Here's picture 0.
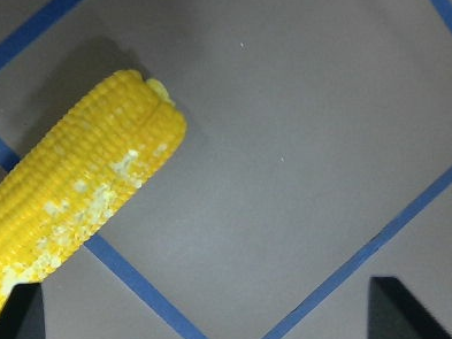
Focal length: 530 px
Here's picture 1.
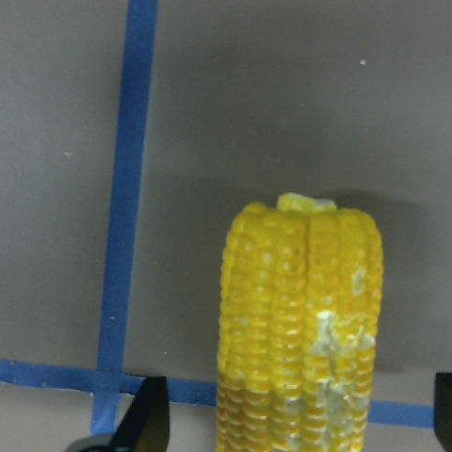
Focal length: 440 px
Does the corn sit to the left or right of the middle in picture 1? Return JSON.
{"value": "right"}
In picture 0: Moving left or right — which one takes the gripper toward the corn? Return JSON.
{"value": "left"}
